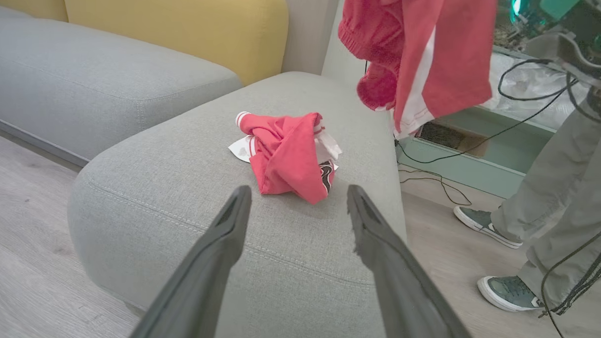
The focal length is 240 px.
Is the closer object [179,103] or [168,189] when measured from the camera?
[168,189]

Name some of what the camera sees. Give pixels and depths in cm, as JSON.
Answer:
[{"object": "person", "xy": [560, 190], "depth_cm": 69.8}, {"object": "jersey", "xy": [286, 156], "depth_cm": 30.9}]

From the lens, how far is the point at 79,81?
63.1 centimetres

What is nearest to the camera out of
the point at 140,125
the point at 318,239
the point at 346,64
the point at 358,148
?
the point at 318,239

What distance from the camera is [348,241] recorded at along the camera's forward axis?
13.42 inches

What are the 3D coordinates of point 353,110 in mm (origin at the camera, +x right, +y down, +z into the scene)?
(176, -197, 808)

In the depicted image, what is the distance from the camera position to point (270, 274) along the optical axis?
315 mm

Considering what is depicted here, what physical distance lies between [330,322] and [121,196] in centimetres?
34.0

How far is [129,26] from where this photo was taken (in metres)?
1.123

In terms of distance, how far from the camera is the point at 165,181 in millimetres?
361

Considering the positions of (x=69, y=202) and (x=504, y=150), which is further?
(x=504, y=150)

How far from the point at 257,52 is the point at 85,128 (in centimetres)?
66.6

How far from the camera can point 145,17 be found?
1.077 m

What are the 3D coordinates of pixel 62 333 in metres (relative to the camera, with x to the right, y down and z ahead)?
(-0.463, 0.322, 0.452)

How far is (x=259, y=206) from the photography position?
0.351 m

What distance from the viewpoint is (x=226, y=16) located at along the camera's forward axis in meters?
0.968

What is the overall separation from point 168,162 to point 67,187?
0.634 metres

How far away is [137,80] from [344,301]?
0.752 metres
